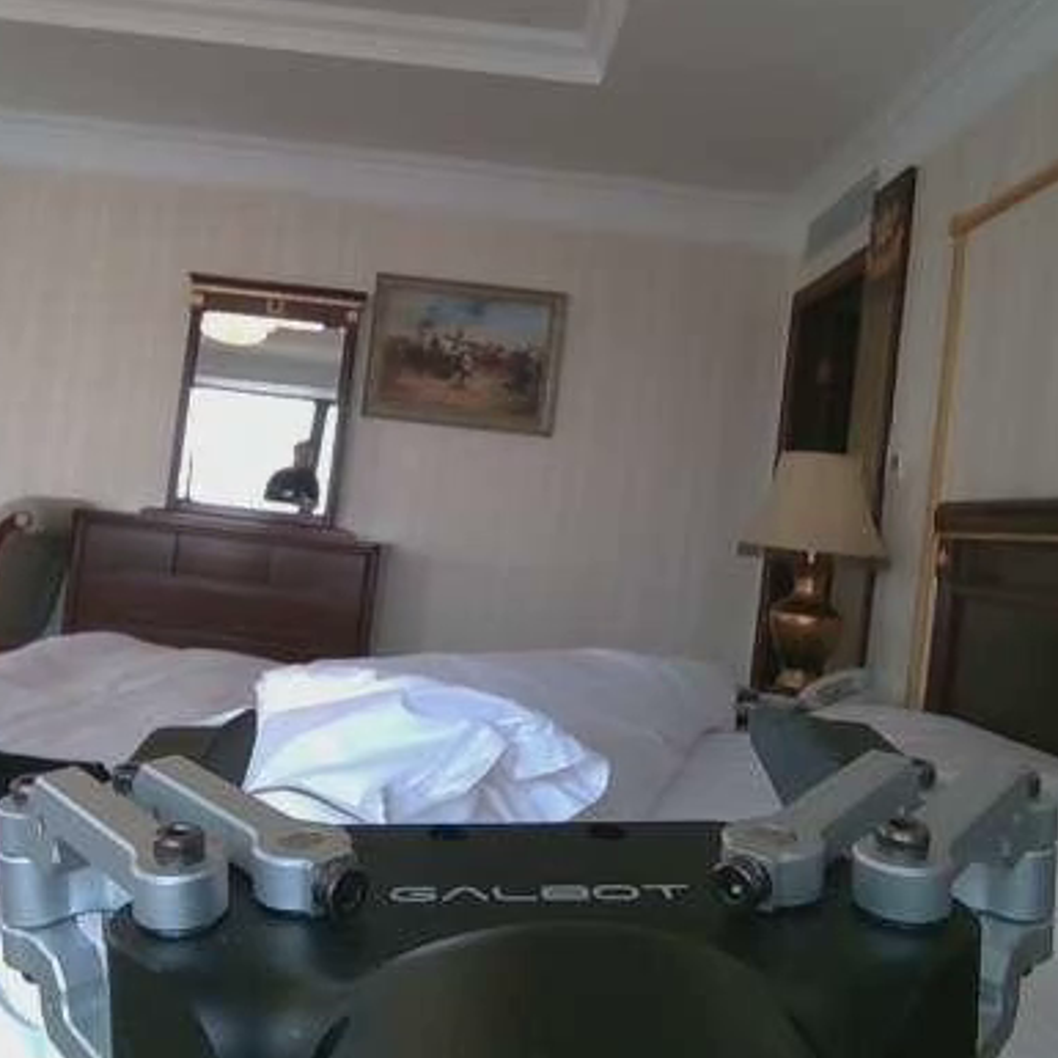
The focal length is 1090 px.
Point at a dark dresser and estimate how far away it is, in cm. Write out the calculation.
Pixel: (158, 575)
Endpoints: (72, 568), (372, 602)
Size in pixels = sqrt((372 - 72)**2 + (602 - 568)**2) = 302 px
Physical size ~ 110.7 cm
Depth = focal length * physical size / size in pixels = 1090 * 110.7 / 302 = 399.5 cm
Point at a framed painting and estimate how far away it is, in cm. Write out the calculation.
Pixel: (463, 355)
Endpoints: (370, 344), (556, 365)
Size in pixels = sqrt((556 - 370)**2 + (365 - 344)**2) = 187 px
Physical size ~ 75.8 cm
Depth = focal length * physical size / size in pixels = 1090 * 75.8 / 187 = 441.8 cm
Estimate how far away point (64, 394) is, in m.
4.409
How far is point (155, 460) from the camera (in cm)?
439.7
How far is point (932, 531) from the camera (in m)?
2.811
